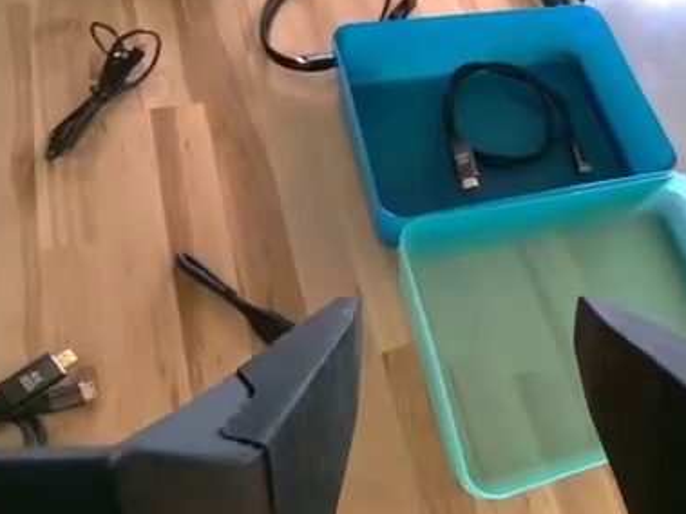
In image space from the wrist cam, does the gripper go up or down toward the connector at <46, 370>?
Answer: down
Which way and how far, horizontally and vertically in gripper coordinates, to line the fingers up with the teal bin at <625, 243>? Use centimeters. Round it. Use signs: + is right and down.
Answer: 17, 14
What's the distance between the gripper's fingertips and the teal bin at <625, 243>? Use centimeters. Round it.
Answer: 44
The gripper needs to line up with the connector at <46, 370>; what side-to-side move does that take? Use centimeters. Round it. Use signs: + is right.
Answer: -25
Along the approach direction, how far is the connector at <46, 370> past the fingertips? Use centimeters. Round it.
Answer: 22
